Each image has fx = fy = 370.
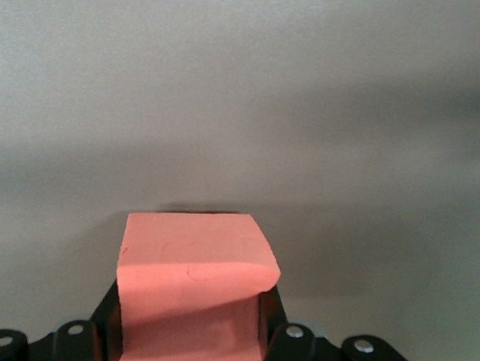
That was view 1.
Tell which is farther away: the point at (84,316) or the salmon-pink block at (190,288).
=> The point at (84,316).
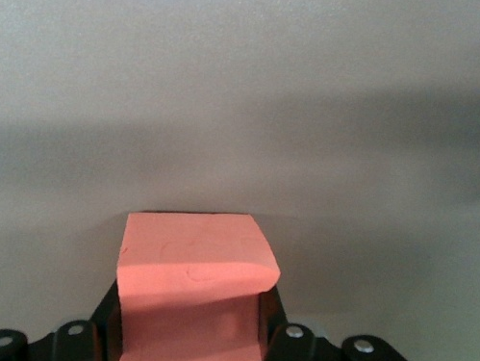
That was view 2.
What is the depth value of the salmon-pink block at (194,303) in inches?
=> Around 5.4 in.
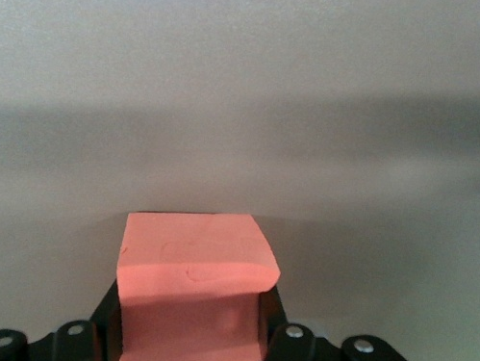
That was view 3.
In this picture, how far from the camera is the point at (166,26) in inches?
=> Around 6.3 in.
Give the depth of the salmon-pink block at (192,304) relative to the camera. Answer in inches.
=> Around 5.5 in.
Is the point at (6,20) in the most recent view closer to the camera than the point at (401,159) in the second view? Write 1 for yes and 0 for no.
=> 1
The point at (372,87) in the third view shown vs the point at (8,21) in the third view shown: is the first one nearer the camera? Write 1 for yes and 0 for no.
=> 0
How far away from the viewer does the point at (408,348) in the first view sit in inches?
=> Around 9.9 in.
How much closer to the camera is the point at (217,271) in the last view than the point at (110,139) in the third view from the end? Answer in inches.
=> 2.1 in.
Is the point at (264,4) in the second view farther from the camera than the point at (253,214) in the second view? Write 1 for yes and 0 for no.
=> 0
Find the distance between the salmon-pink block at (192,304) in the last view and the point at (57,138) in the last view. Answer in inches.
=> Around 3.9 in.
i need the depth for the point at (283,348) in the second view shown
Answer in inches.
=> Around 4.3 in.
